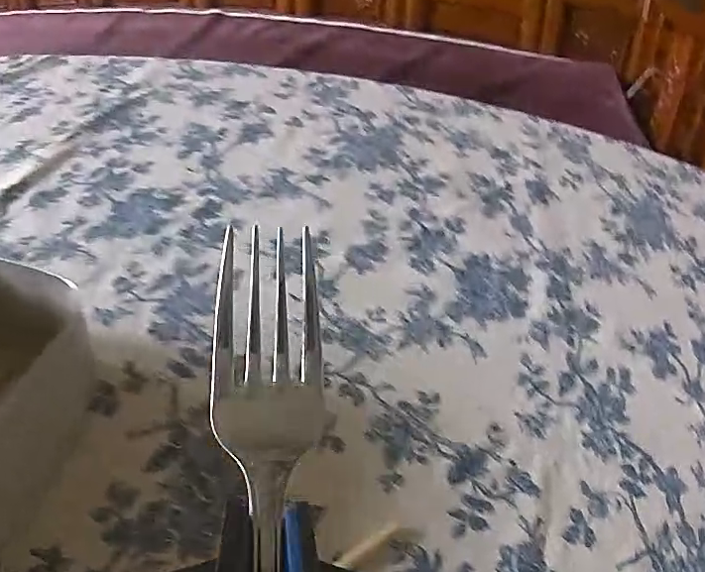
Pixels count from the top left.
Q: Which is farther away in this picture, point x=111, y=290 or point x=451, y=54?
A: point x=451, y=54
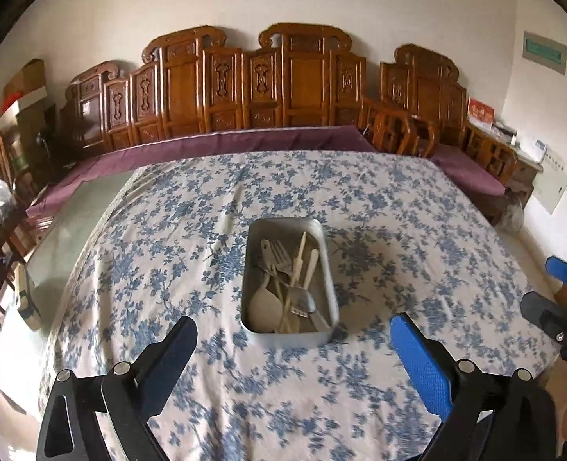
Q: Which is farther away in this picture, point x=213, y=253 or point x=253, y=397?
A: point x=213, y=253
